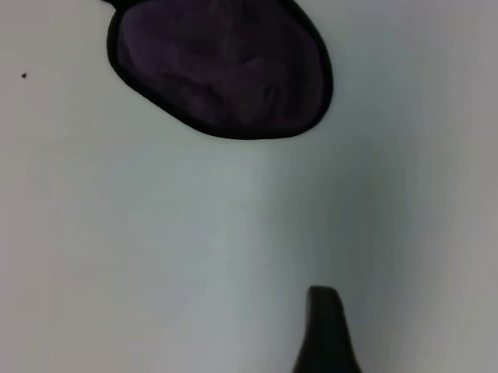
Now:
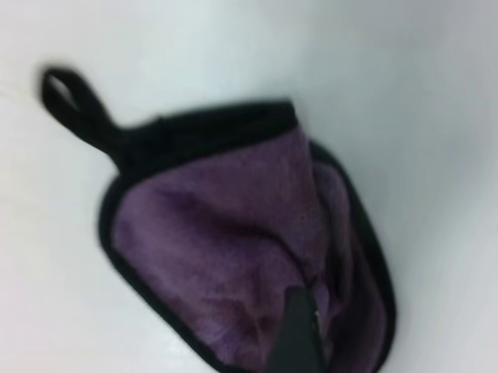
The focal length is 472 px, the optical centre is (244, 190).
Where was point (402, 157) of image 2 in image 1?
out of view
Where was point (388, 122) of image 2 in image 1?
out of view
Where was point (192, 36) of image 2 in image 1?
out of view
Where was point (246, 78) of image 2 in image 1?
out of view
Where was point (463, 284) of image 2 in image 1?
[376, 30]
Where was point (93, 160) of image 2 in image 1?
out of view
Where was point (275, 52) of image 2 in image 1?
out of view
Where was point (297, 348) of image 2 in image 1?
on the gripper
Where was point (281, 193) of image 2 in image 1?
out of view
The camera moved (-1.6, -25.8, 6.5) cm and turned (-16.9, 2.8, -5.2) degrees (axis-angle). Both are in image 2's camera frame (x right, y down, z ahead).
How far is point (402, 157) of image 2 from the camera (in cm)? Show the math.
Match in image 1: out of view, so can't triangulate
Depth by eye ≈ 21.9 cm
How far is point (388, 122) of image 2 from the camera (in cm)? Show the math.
Match in image 1: out of view, so can't triangulate
Depth by eye ≈ 21.3 cm
